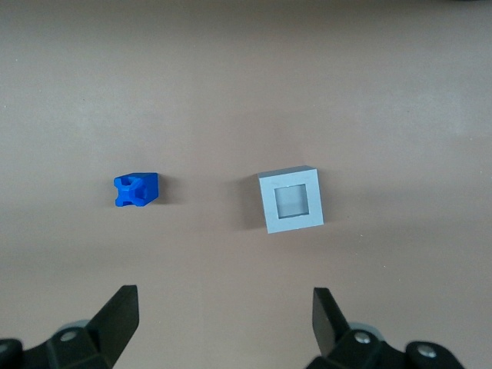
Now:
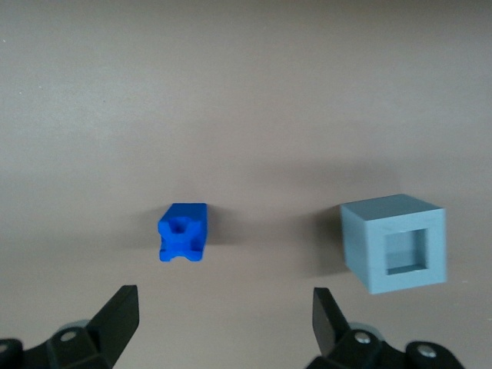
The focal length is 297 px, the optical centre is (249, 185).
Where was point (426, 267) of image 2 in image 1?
[308, 213]
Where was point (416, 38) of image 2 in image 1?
[306, 49]
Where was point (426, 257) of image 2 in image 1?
[308, 206]
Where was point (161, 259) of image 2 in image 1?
[116, 205]
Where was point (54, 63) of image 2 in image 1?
[50, 74]
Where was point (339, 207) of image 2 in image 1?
[256, 174]
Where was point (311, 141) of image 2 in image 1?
[232, 126]
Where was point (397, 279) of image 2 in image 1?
[287, 222]
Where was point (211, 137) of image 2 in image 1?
[159, 124]
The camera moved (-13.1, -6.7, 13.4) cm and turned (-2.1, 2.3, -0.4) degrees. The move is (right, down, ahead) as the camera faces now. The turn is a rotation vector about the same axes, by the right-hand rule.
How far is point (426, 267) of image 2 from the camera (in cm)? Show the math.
In image 1: (308, 213)
Lens distortion: small
Without the rotation = (308, 213) rotated by (2.1, -2.3, 0.4) degrees = (295, 202)
Shift in x = 295 - 426 = -131 px
Pixels from centre = 295 - 249 = 46 px
Depth = (focal length · move right - pixels from centre · move ahead) / shift = (297 · (-13.1) - 46 · 13.4) / (-131) = (-3890.7 - 616.4) / (-131) = -4507.1 / (-131) = 34.4 cm
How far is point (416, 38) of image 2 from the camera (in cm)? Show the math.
In image 1: (306, 49)
Lens distortion: small
Without the rotation = (306, 49) rotated by (2.1, -2.3, 0.4) degrees = (296, 37)
Shift in x = 296 - 416 = -120 px
Pixels from centre = 296 - 249 = 47 px
Depth = (focal length · move right - pixels from centre · move ahead) / shift = (297 · (-13.1) - 47 · 13.4) / (-120) = (-3890.7 - 629.8) / (-120) = -4520.5 / (-120) = 37.7 cm
